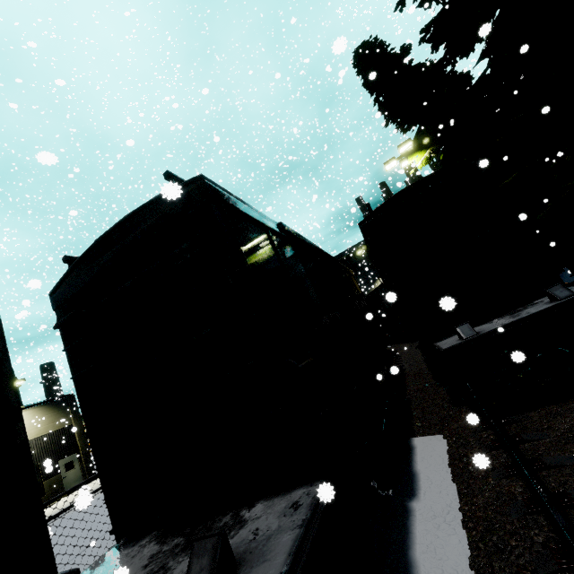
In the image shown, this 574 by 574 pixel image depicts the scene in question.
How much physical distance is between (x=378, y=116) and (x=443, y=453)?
6261mm

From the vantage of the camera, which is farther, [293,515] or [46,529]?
[293,515]

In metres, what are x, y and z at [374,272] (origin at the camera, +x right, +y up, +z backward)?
(16.05, 2.72, -52.69)

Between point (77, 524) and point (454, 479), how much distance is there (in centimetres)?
1652

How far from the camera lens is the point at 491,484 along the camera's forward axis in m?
3.80

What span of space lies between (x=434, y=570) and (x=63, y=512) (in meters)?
22.7

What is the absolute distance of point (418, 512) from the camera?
3.90 m

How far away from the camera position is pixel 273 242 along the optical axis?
15.1 ft

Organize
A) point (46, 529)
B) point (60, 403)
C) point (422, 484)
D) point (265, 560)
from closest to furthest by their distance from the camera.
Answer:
point (46, 529), point (265, 560), point (422, 484), point (60, 403)

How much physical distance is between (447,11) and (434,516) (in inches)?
496

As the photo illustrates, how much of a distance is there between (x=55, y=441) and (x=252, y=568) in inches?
1277

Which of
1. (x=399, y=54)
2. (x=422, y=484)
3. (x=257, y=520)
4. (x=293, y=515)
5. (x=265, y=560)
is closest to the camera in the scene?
(x=265, y=560)

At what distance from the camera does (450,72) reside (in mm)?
21312

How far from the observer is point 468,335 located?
5.56 m

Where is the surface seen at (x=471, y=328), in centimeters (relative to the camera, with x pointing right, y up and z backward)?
(362, -82, -564)

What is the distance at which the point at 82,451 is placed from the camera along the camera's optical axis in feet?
85.1

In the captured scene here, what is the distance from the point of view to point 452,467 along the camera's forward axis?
464 centimetres

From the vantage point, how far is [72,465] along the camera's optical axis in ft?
82.7

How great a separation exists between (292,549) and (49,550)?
1.49 m

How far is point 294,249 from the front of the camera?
19.1 feet

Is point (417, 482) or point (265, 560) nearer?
point (265, 560)

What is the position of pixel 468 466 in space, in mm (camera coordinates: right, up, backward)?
(2798, -2771, -4422)

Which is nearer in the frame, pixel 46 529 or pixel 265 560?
pixel 46 529
